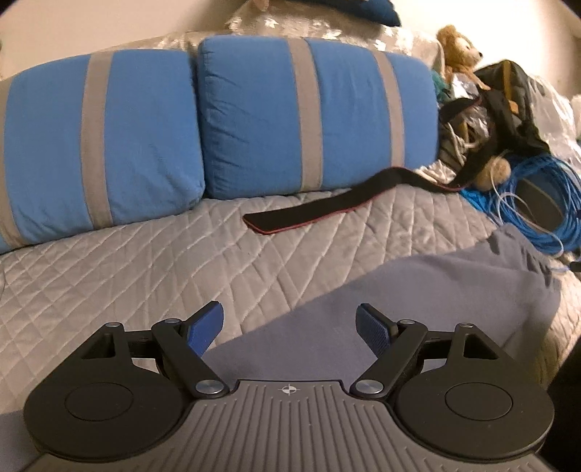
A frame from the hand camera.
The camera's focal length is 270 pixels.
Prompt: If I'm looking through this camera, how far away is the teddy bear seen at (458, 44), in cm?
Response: 63.3

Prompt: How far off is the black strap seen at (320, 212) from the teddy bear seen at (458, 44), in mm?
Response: 878

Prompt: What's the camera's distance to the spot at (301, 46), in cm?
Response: 42.2

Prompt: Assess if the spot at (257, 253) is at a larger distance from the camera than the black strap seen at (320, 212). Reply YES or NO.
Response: NO

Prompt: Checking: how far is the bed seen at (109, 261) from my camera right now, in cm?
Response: 33.5

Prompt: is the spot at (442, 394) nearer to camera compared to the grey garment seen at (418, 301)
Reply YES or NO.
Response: YES

